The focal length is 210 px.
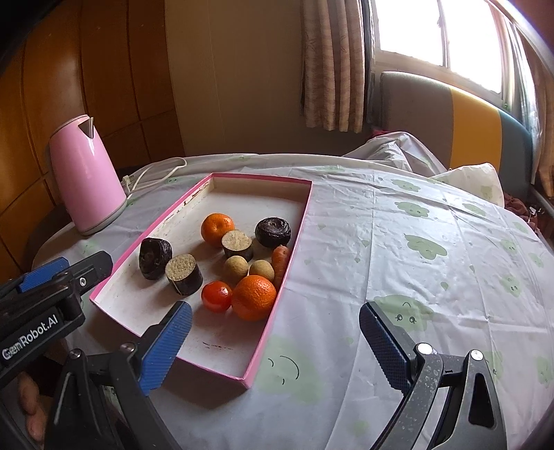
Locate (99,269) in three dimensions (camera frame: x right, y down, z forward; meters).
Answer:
(-0.118, 0.019, 0.106)

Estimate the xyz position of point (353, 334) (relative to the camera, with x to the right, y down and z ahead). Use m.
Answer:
(0.068, 0.081, 0.165)

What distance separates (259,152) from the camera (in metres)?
1.381

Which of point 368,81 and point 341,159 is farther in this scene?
point 368,81

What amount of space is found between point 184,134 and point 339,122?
1.250 m

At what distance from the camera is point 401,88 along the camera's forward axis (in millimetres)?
680

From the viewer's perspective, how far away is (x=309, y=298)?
19.8 cm

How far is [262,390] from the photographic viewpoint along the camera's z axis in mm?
131

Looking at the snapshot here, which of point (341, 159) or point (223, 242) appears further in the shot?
point (341, 159)

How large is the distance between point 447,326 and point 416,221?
18.6 cm

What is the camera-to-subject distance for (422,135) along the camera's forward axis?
74.4cm

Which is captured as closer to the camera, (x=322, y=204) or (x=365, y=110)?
(x=322, y=204)

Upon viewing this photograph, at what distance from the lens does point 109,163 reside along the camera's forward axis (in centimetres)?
32.2

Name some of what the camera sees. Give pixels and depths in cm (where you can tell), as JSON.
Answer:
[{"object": "round table", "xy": [398, 242], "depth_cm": 25.3}, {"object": "kettle", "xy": [83, 177]}, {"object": "pink-rimmed tray", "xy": [294, 235]}]

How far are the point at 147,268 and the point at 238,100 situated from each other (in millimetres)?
1382

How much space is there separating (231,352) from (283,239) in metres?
0.134

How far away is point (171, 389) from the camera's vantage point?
12.8 cm

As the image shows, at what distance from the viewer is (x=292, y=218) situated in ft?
0.982
